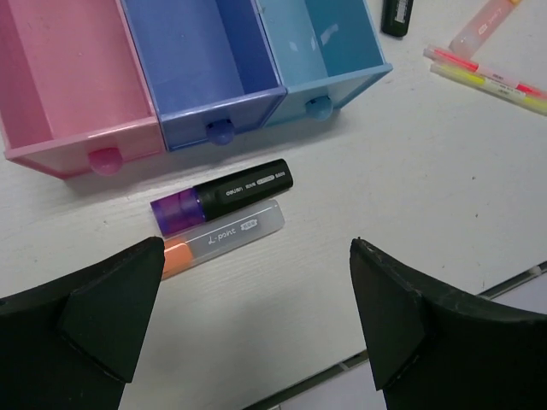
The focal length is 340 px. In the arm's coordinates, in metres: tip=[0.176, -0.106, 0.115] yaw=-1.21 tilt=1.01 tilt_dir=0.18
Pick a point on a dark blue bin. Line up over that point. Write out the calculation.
Dark blue bin: pixel (215, 85)
Going straight down, the gripper lands at: (224, 244)
Error right in the picture ≈ -0.009 m
Error up in the picture ≈ 0.121 m
Picture right, in the arm's axes = (cos(yaw), sin(yaw)) = (cos(-1.21), sin(-1.21)) = (0.353, -0.936)
Picture up, in the arm's axes = (-sin(yaw), cos(yaw)) = (0.936, 0.353)
Move = error right × picture right + error up × picture up = -0.009 × (0.353, -0.936) + 0.121 × (0.936, 0.353) = (0.110, 0.051) m
Goal = tip + move = (0.176, -0.106) + (0.110, 0.051) = (0.286, -0.055) m
Length of the move = √(0.110² + 0.051²) = 0.121 m
Lined up already (within 0.02 m)? 0.121 ≥ 0.02, so no
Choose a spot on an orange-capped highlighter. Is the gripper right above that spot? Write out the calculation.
Orange-capped highlighter: pixel (231, 232)
Going straight down, the gripper lands at: (224, 244)
Error right in the picture ≈ 0.004 m
Error up in the picture ≈ 0.009 m
Picture right, in the arm's axes = (cos(yaw), sin(yaw)) = (cos(-1.21), sin(-1.21)) = (0.353, -0.936)
Picture up, in the arm's axes = (-sin(yaw), cos(yaw)) = (0.936, 0.353)
Move = error right × picture right + error up × picture up = 0.004 × (0.353, -0.936) + 0.009 × (0.936, 0.353) = (0.010, -0.001) m
Goal = tip + move = (0.176, -0.106) + (0.010, -0.001) = (0.186, -0.107) m
Length of the move = √(0.010² + (-0.001)²) = 0.010 m
Lined up (within 0.02 m)? 0.010 < 0.02, so yes
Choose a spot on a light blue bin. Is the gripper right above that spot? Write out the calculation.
Light blue bin: pixel (329, 59)
Going straight down, the gripper lands at: (224, 244)
Error right in the picture ≈ 0.081 m
Error up in the picture ≈ 0.149 m
Picture right, in the arm's axes = (cos(yaw), sin(yaw)) = (cos(-1.21), sin(-1.21)) = (0.353, -0.936)
Picture up, in the arm's axes = (-sin(yaw), cos(yaw)) = (0.936, 0.353)
Move = error right × picture right + error up × picture up = 0.081 × (0.353, -0.936) + 0.149 × (0.936, 0.353) = (0.168, -0.023) m
Goal = tip + move = (0.176, -0.106) + (0.168, -0.023) = (0.344, -0.129) m
Length of the move = √(0.168² + (-0.023)²) = 0.170 m
Lined up (within 0.02 m)? 0.170 ≥ 0.02, so no
